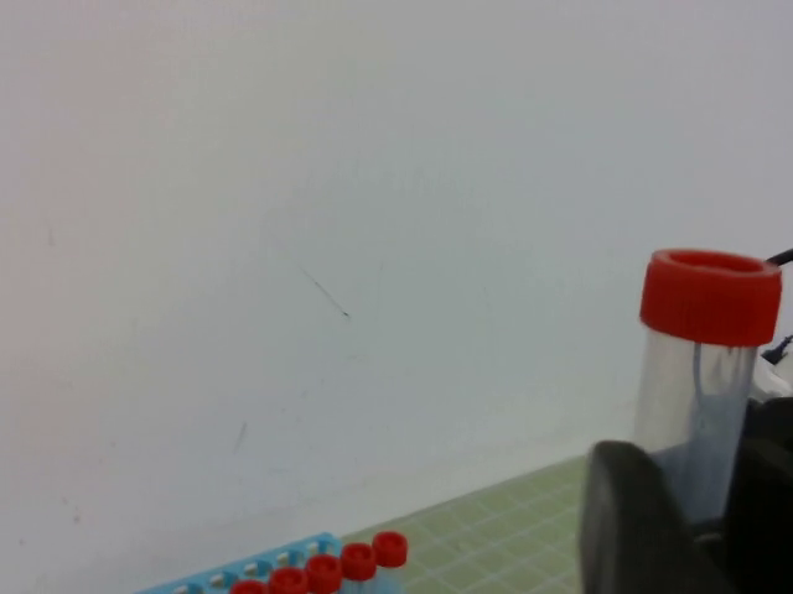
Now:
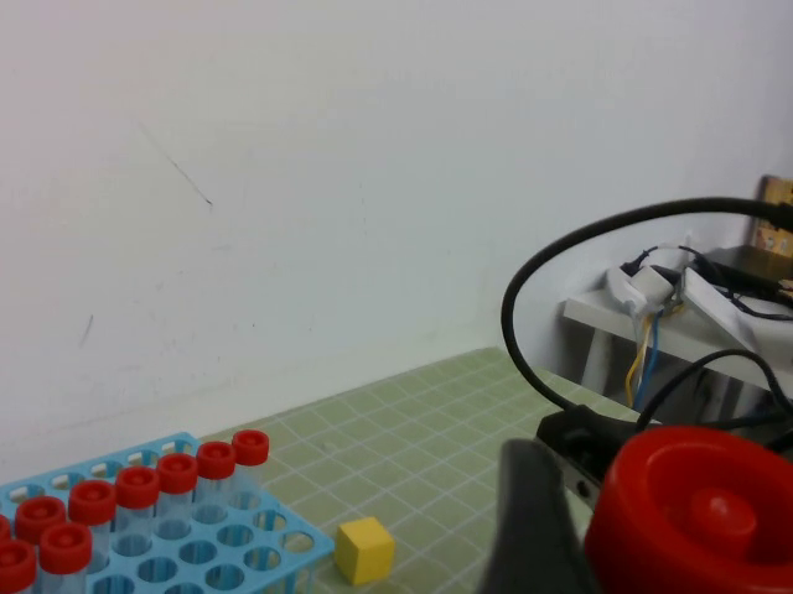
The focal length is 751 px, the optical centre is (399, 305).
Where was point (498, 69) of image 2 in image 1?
[616, 169]
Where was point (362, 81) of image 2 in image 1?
[483, 192]
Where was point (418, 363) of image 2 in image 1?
[550, 460]
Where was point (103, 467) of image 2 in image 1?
[254, 566]
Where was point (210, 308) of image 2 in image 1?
[347, 411]
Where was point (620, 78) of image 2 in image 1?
[743, 166]
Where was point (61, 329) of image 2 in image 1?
[218, 435]
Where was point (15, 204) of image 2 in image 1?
[182, 325]
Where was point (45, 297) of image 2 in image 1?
[205, 406]
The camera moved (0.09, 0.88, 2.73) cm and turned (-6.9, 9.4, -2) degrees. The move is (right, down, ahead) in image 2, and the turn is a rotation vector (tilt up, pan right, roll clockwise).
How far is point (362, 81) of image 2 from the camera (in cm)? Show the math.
Same point in image 1: (483, 192)
Lens distortion: small
Without the rotation = (483, 192) rotated by (6.9, -9.4, 2) degrees = (365, 99)
Parallax in y = 99 - 81 = 18 px
Pixels from centre = 99 - 305 = -206 px
Depth = (focal length × move down - pixels from centre × move ahead) / parallax = (751 × 0.88 - (-206) × 2.73) / 18 = (660.88 - (-562.38)) / 18 = 1223.26 / 18 = 68.0 cm
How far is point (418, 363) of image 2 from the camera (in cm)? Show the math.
Same point in image 1: (550, 460)
Lens distortion: small
Without the rotation = (550, 460) rotated by (6.9, -9.4, 2) degrees = (419, 368)
Parallax in y = 368 - 363 = 5 px, too small to triangulate
Estimated depth ≈ 88.8 cm
